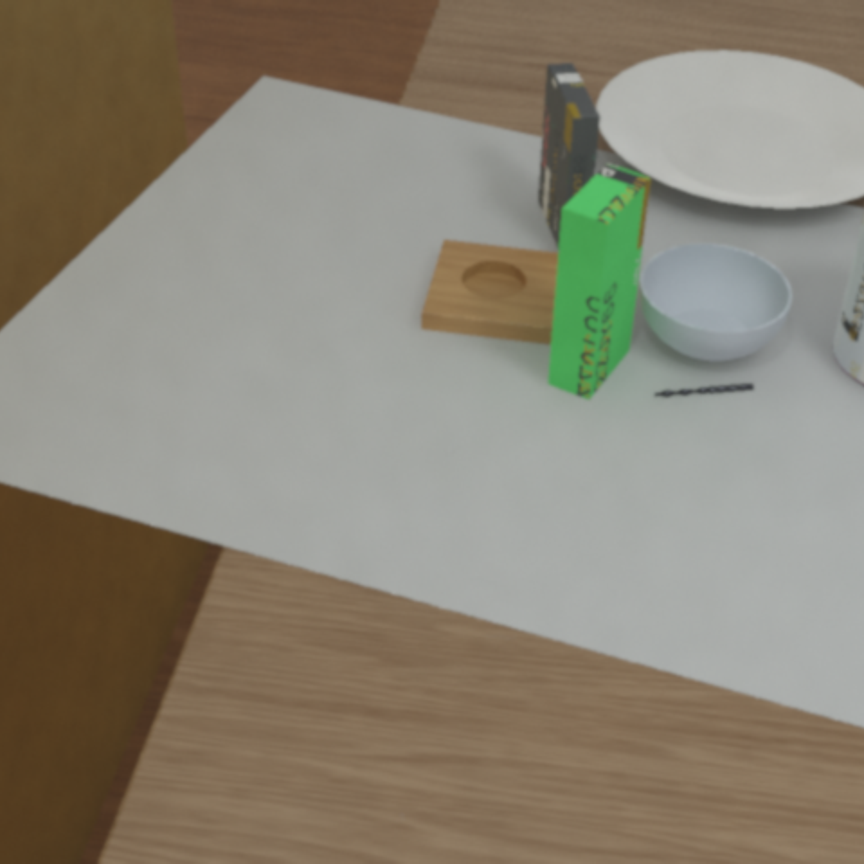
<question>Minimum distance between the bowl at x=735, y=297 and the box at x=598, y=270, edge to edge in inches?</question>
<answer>0.3</answer>
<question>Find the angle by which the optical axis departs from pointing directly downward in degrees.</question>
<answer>49</answer>
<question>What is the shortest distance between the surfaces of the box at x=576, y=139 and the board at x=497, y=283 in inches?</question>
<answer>0.4</answer>
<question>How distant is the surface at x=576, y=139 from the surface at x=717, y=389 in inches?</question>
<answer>6.4</answer>
